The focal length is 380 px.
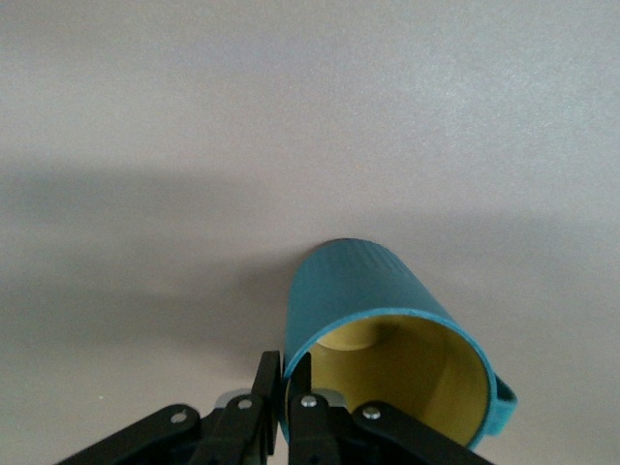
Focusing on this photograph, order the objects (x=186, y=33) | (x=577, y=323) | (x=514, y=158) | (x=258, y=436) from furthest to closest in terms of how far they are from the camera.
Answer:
(x=577, y=323) > (x=514, y=158) > (x=186, y=33) > (x=258, y=436)

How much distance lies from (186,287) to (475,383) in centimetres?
16.6

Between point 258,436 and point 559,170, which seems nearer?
point 258,436

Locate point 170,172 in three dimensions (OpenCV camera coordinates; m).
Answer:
(-0.081, -0.035, 0.213)

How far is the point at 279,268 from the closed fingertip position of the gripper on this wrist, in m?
0.075

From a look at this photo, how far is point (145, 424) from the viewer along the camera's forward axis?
0.105m

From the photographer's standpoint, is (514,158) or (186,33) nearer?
(186,33)

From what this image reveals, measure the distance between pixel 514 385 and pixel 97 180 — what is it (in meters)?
0.296

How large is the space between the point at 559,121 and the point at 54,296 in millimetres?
320

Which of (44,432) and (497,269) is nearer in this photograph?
(497,269)

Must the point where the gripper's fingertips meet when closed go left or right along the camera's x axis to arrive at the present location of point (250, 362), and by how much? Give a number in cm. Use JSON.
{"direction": "left", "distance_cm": 2.9}

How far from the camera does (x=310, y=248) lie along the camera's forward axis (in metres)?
0.225

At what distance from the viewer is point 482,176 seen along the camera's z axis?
22.0cm

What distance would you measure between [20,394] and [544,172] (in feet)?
1.190

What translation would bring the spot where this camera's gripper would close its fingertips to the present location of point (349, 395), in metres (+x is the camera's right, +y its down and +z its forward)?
(0.029, 0.022, 0.024)

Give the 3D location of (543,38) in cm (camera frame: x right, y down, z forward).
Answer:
(12.6, -10.7, 20.2)

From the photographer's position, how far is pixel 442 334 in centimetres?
17.7

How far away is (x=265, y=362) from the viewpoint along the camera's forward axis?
0.488 feet

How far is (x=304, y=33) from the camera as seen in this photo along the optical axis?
0.197 metres

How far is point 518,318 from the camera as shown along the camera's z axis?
0.242 meters

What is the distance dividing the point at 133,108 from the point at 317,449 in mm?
194

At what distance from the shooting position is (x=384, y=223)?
0.738ft

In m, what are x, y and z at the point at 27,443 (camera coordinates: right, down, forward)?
(-0.197, 0.145, 0.258)

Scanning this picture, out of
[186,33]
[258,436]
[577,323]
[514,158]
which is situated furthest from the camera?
[577,323]

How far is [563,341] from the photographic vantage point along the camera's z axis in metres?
0.246

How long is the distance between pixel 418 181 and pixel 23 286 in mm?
249

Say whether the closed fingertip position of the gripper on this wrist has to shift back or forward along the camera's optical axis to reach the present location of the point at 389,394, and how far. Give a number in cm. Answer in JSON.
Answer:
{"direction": "forward", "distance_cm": 2.2}
